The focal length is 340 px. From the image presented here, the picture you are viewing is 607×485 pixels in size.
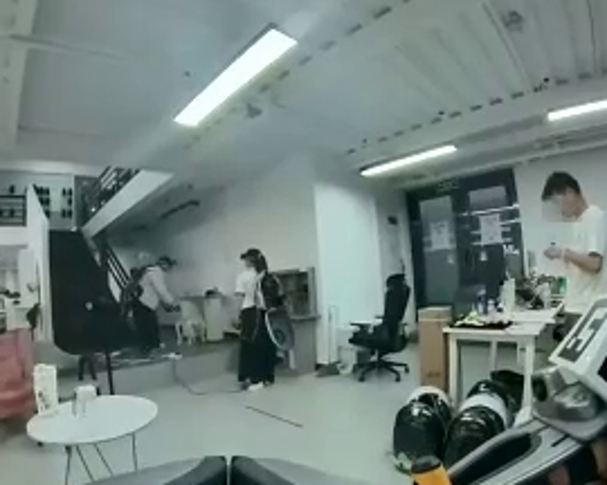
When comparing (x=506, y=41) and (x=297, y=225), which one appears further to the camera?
(x=297, y=225)

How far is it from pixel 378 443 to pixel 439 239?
4.14 meters

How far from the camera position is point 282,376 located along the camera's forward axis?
4.08 meters

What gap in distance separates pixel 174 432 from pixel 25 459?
1.16 m

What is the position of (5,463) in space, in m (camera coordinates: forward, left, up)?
(1.432, 1.955, -1.481)

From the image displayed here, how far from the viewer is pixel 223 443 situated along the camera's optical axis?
7.194 feet

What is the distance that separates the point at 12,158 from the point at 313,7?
3.13 m

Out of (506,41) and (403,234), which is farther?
(403,234)

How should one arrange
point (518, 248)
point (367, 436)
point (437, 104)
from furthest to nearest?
1. point (518, 248)
2. point (437, 104)
3. point (367, 436)

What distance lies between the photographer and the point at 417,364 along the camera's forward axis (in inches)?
166.87

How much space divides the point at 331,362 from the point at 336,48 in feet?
11.45

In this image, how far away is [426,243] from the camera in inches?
227.48

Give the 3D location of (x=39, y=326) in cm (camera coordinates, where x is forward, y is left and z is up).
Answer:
(386.1, 377.4, -115.6)

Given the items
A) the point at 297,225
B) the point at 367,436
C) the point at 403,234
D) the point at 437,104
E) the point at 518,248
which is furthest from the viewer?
the point at 403,234

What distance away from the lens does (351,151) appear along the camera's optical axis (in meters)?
4.88

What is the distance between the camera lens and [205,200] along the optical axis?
17.440 ft

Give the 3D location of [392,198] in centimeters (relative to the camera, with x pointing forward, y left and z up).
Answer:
(578.5, -147.7, 73.4)

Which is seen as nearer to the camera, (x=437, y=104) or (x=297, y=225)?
(x=437, y=104)

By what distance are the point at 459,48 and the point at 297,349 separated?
372.4 centimetres

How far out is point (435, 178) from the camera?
5.56 m

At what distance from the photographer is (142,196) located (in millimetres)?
4609

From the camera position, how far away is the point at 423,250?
228.36 inches

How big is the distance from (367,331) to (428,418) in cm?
227.5
